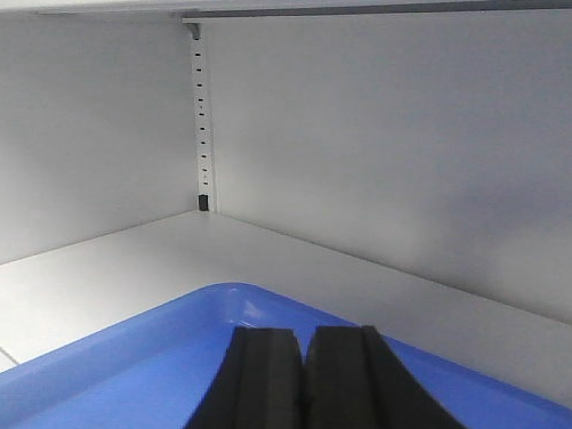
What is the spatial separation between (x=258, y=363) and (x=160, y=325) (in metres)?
0.368

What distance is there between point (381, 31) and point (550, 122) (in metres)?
0.192

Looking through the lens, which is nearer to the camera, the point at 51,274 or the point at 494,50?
the point at 494,50

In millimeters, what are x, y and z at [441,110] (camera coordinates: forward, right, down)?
(543, 151, -102)

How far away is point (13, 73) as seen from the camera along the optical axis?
0.606 m

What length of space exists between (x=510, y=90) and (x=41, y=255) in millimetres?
542

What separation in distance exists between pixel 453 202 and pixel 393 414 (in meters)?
0.498

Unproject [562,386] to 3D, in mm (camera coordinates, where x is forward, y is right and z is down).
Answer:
(411, 205, 128)

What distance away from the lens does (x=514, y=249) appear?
525 millimetres

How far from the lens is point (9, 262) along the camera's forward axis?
65.1 cm

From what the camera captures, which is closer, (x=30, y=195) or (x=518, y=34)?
(x=518, y=34)

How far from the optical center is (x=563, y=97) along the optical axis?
465 mm

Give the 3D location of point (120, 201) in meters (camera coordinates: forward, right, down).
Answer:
(0.743, -0.217, -0.017)

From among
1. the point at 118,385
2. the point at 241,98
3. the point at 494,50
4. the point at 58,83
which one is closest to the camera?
the point at 118,385

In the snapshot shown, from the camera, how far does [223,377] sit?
101mm

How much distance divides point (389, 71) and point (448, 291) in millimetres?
232

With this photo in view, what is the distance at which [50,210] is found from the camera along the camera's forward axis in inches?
26.54

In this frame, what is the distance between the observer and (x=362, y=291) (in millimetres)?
565

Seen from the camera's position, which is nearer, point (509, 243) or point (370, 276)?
point (509, 243)

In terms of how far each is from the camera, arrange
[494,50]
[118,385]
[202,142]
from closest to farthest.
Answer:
[118,385]
[494,50]
[202,142]

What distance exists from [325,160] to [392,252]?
134mm

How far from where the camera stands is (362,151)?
24.38 inches

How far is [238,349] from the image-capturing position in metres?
0.111
